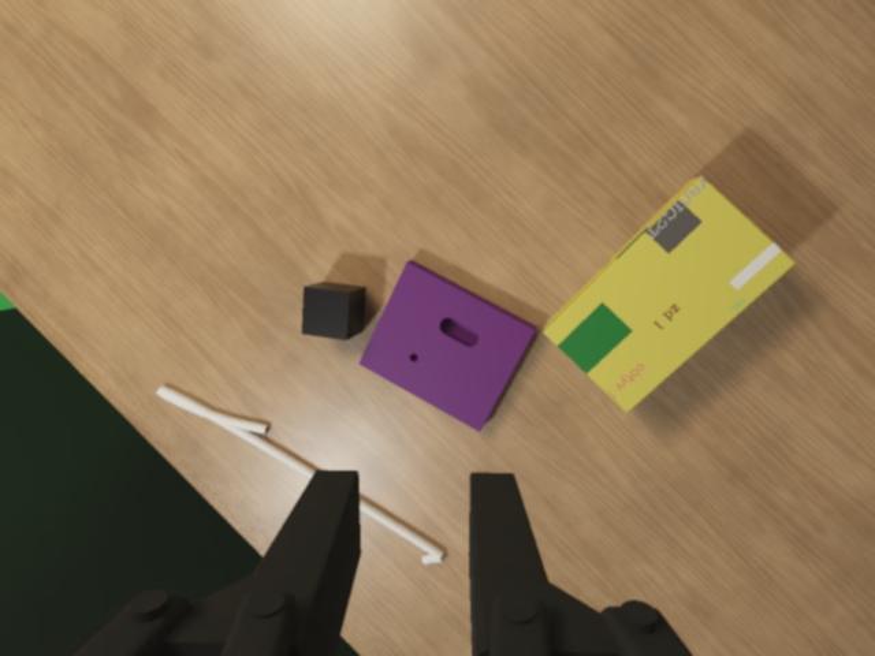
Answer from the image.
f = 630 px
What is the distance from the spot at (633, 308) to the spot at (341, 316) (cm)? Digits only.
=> 17.5
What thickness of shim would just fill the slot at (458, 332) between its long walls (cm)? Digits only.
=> 1.1
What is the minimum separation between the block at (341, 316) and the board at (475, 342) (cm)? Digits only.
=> 0.9
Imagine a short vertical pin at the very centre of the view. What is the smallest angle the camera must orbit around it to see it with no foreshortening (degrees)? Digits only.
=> 73
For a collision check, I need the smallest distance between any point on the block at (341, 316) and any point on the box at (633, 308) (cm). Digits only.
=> 12.1
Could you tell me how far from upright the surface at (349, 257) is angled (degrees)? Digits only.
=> 90
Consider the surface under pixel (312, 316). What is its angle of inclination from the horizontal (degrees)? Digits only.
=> 0
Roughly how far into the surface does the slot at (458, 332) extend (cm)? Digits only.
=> 0.9
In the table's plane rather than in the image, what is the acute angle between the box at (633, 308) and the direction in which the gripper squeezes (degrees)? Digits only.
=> 48
